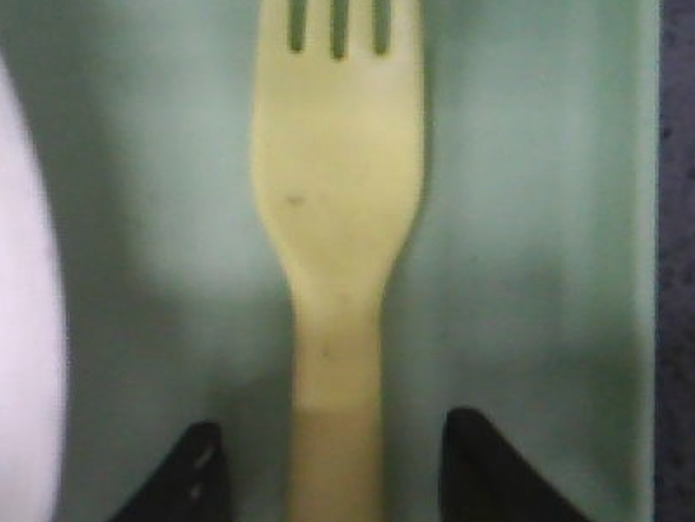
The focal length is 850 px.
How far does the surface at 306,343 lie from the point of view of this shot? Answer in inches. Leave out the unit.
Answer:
4.8
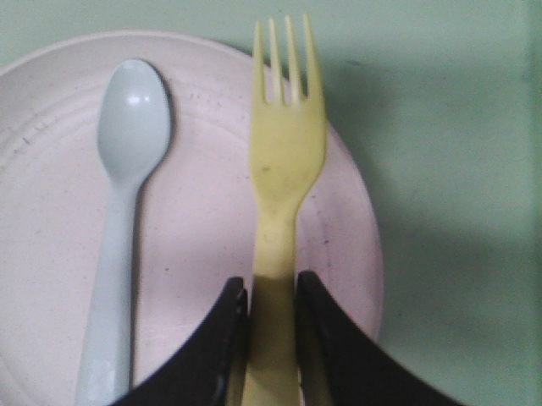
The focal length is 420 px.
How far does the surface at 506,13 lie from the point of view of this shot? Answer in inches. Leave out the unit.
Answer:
7.7
